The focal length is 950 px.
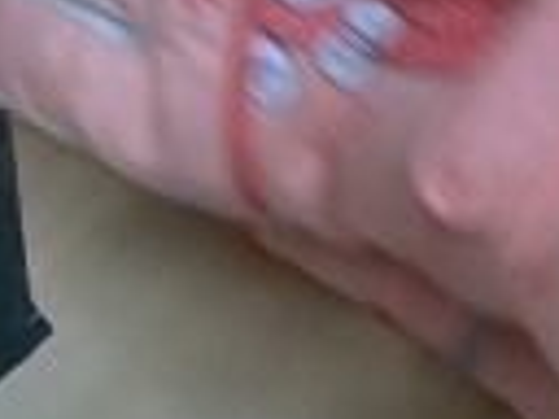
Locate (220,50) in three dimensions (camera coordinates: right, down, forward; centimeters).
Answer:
(-1.0, -2.9, 17.1)

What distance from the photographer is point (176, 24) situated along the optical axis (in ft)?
0.57

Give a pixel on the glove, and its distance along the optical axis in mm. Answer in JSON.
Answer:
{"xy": [478, 80], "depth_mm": 146}

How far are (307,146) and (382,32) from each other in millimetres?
24

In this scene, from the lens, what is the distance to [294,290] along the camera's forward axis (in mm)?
219

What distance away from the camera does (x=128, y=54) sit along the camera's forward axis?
0.18 meters

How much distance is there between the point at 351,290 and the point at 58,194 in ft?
0.25

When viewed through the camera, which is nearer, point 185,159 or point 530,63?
point 530,63

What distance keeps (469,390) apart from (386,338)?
2.1 cm

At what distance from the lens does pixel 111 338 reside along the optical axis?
0.21 m

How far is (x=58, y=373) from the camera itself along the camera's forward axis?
0.21 meters

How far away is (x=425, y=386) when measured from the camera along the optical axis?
0.21 m

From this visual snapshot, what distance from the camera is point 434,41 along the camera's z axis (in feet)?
0.52

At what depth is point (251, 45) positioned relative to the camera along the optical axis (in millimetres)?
169

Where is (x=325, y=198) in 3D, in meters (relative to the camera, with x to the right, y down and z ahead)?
(0.008, -0.002, 0.168)

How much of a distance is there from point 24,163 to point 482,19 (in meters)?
0.13
